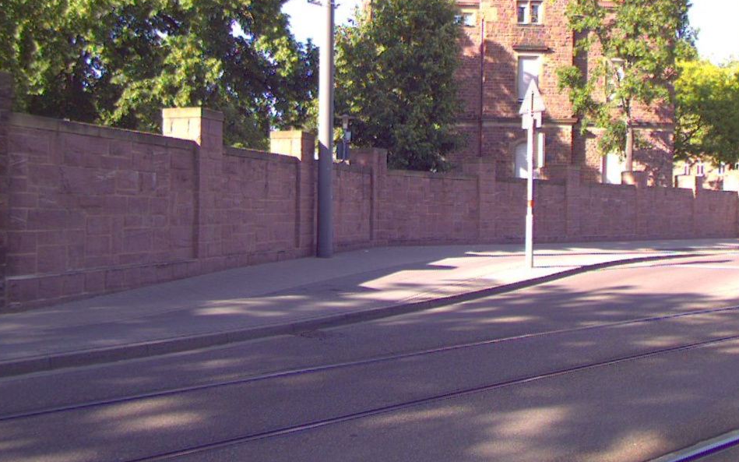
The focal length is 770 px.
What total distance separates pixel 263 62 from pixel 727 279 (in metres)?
25.1

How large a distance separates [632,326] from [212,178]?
23.5ft

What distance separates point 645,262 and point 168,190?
11861 mm

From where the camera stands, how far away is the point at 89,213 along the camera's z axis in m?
10.3

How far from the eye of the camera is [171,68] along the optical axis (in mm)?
31620

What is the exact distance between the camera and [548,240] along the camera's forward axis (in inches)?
990

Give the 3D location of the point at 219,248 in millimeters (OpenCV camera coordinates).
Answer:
(-2713, 294, 13674)

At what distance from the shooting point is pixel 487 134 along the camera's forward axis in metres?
43.6

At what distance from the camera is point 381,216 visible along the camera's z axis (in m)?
21.8

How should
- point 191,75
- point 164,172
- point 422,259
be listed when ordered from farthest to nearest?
point 191,75, point 422,259, point 164,172

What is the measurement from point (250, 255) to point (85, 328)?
6.77 meters

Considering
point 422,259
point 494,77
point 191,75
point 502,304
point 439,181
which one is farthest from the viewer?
point 494,77

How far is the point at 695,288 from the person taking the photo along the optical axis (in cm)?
1365

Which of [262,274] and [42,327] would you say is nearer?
[42,327]

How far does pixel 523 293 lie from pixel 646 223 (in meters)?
21.3

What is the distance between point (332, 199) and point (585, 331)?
10.3m

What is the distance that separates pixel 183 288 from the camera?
35.7ft

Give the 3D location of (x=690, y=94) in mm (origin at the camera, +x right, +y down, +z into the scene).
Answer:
(25225, -10329, 61377)

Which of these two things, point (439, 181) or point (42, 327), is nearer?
point (42, 327)

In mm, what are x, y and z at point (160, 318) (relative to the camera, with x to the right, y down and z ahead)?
(-2356, 946, 8563)

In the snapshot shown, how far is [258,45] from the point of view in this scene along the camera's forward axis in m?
36.1

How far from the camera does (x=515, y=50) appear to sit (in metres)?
43.6

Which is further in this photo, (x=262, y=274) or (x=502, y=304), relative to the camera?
(x=262, y=274)
